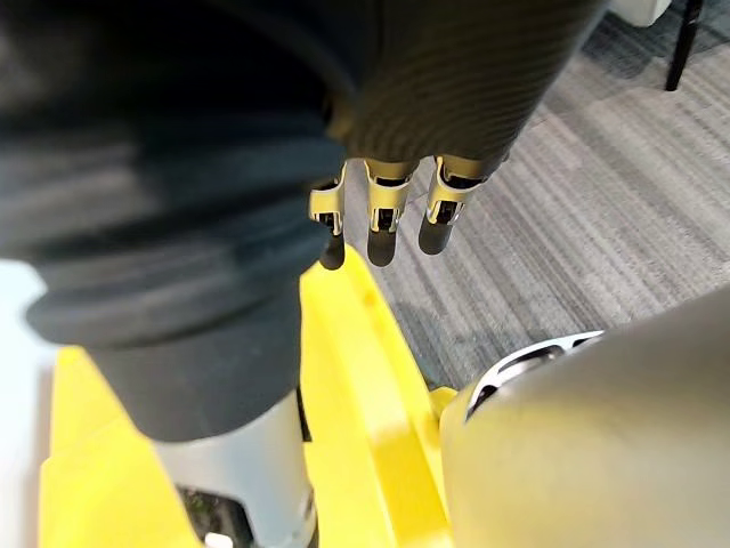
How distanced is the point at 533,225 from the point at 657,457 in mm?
569

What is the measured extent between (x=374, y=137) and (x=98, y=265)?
0.06m

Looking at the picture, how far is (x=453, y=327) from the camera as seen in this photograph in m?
0.60

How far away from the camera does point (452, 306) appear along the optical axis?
0.61 meters

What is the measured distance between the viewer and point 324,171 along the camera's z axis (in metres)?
0.06

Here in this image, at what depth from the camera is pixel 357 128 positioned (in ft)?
0.24

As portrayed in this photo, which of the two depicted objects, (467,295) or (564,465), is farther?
(467,295)

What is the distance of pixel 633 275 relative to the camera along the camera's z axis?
0.51m

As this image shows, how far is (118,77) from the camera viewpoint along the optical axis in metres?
0.04

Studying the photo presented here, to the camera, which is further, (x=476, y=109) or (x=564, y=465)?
(x=564, y=465)

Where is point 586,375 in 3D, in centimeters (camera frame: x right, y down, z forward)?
(9.2, 3.4, 13.6)

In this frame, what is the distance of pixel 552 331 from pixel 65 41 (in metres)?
0.61

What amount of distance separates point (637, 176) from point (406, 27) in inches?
27.05

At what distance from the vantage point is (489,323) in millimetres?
577

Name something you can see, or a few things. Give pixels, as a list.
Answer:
- closed yellow lid (353,377)

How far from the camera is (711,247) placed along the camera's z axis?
0.48 m

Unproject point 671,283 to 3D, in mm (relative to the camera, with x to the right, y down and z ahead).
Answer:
(456, -6, 492)

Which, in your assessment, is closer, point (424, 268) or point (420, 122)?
point (420, 122)
